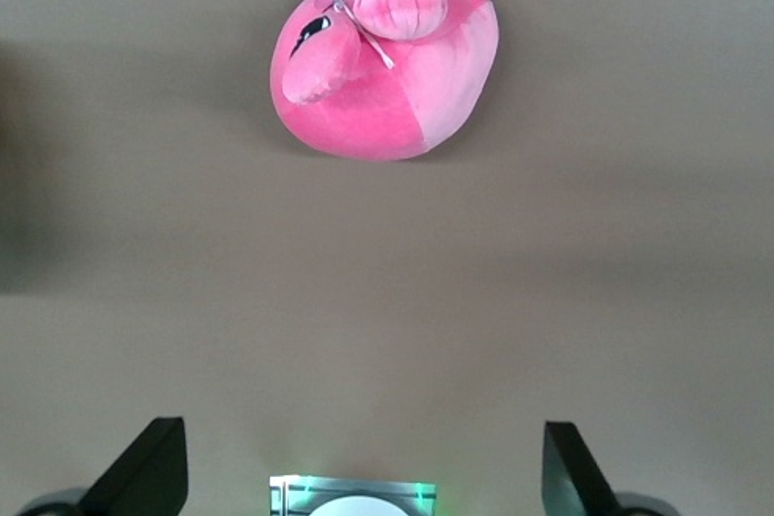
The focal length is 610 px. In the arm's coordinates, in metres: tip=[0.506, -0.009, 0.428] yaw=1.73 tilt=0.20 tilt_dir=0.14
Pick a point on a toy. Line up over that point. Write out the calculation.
Toy: at (382, 60)
Spot straight below the gripper: (397, 139)
Gap right in the image ~ -0.005 m
Gap up in the image ~ 0.082 m
Image right, in the arm's axes = (cos(yaw), sin(yaw)) = (cos(1.73), sin(1.73)) = (-0.159, 0.987)
Image up, in the arm's axes = (-sin(yaw), cos(yaw)) = (-0.987, -0.159)
Move = gap right * image right + gap up * image up = -0.005 * (-0.159, 0.987) + 0.082 * (-0.987, -0.159) = (-0.080, -0.018) m
Target = tip + move = (0.506, -0.009) + (-0.080, -0.018) = (0.426, -0.027) m
Length of the move = sqrt((-0.080)**2 + (-0.018)**2) = 0.082 m
Lined up already (within 0.02 m)? 0.082 >= 0.02, so no
